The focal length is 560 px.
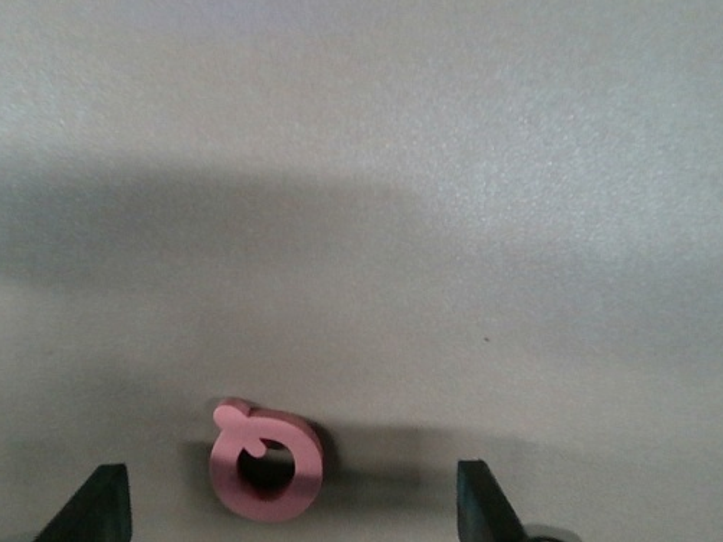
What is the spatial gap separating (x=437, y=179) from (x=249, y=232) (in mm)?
55

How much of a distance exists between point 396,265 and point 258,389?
0.178 ft

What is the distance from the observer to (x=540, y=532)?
17.2cm

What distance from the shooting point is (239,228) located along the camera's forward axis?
15.6cm

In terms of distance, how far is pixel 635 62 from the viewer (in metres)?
0.155

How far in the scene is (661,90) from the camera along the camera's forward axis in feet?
0.513

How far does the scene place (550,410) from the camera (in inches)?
6.56

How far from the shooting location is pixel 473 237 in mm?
159

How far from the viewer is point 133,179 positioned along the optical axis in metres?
0.153

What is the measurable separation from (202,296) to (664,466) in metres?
0.146

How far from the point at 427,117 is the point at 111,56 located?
0.088 meters

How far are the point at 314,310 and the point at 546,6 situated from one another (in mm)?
105

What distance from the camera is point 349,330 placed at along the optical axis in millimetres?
161

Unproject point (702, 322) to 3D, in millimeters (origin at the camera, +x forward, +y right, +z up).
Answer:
(165, 98, -15)

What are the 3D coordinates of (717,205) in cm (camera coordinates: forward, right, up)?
(16.1, 10.0, 1.8)

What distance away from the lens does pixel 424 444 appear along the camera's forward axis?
0.167 m

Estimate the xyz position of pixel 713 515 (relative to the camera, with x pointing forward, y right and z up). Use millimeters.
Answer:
(173, 106, -74)

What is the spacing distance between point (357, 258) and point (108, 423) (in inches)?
3.50
